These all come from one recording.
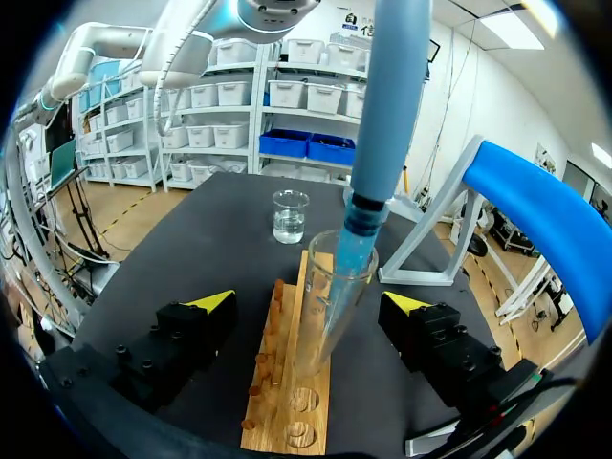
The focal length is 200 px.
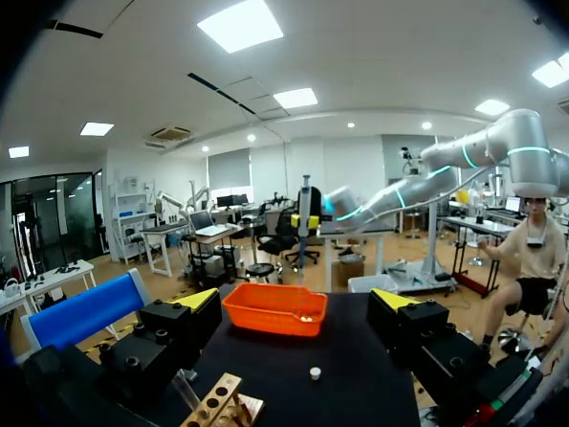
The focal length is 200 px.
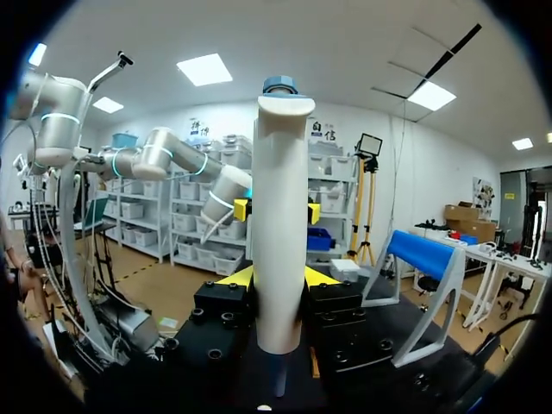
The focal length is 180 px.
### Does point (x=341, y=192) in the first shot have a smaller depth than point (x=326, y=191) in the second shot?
yes

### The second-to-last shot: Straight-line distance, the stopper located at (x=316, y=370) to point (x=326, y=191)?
507 centimetres

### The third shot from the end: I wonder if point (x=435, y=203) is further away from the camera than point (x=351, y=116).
no

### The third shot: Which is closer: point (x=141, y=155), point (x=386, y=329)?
point (x=386, y=329)

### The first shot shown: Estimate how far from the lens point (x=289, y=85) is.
132 centimetres

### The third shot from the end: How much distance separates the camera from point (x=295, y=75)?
166 centimetres

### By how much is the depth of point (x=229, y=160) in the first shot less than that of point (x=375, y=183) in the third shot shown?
45 centimetres

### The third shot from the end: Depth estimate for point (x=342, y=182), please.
205 centimetres

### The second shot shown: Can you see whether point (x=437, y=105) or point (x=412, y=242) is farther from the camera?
point (x=412, y=242)

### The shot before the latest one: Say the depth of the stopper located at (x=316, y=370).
33 centimetres

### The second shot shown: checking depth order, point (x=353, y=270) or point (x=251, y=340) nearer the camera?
point (x=251, y=340)

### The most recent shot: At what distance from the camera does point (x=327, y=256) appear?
238 centimetres

